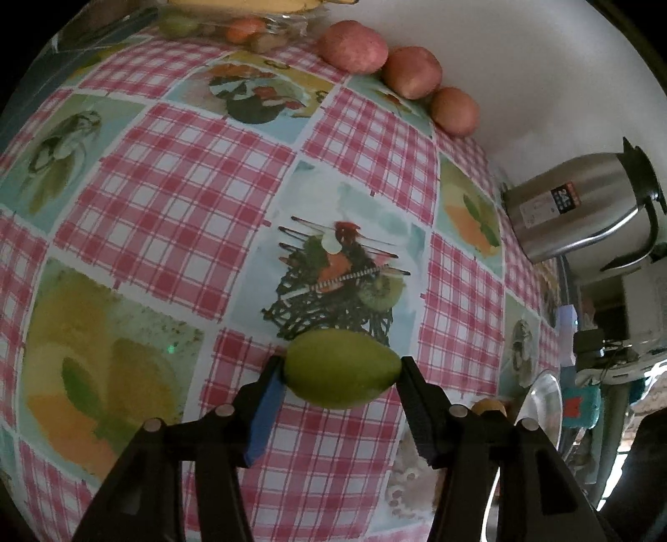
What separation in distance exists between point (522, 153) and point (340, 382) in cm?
46.5

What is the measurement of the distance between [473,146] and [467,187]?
13.1 centimetres

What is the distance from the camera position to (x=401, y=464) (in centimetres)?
14.3

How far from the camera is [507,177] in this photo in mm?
347

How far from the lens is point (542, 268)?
13.20 inches

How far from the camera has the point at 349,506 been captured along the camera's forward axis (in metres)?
0.12

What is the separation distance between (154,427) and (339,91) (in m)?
0.28

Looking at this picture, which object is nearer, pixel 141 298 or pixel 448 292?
pixel 141 298

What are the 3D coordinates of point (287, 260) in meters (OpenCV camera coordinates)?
(-0.028, -0.018, 0.139)

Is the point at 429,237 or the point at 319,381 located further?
the point at 429,237

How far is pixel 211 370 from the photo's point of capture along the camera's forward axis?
10.9cm

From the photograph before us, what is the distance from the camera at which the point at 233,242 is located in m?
0.13

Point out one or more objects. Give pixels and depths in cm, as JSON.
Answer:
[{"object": "green mango", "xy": [342, 368], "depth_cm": 10.0}, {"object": "table", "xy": [175, 200], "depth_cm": 11.4}]

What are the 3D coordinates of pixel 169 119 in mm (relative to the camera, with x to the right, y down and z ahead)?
(-115, -119, 116)

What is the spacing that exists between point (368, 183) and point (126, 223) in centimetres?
16.4

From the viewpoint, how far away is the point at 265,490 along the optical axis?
10.4cm

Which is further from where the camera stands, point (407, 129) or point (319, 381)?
point (407, 129)

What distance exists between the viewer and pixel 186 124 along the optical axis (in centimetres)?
12.2
